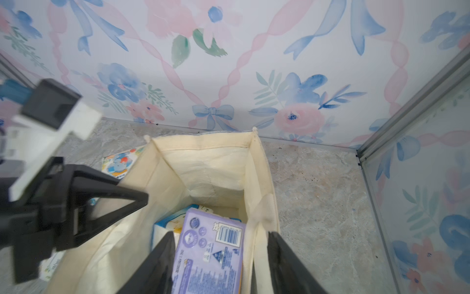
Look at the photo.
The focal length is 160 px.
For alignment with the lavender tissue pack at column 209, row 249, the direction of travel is left.
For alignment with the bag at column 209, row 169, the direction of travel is left.
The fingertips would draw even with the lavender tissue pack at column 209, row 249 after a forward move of 9.3 centimeters.
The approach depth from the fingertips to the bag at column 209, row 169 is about 18.4 centimeters.
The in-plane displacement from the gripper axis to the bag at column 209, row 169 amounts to 2.9 centimeters to the left and 7.7 centimeters down.
